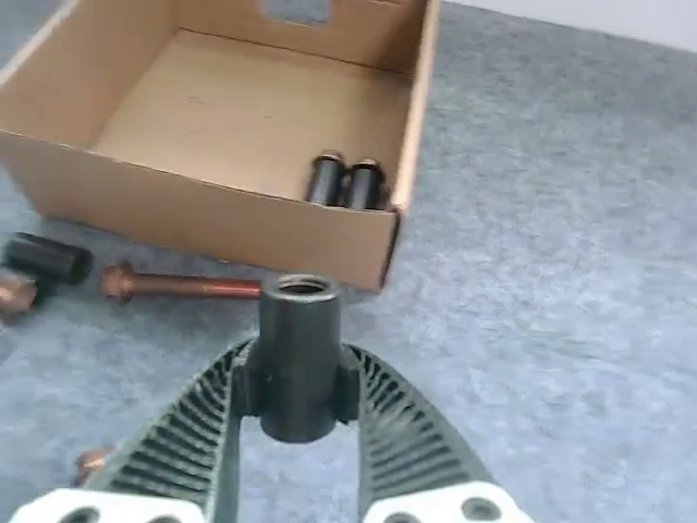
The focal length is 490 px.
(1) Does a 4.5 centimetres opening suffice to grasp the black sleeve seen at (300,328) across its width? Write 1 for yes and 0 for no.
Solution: 1
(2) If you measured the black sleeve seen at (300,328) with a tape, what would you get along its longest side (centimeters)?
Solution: 3.9 centimetres
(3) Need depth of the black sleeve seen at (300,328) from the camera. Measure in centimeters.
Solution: 10.7 centimetres
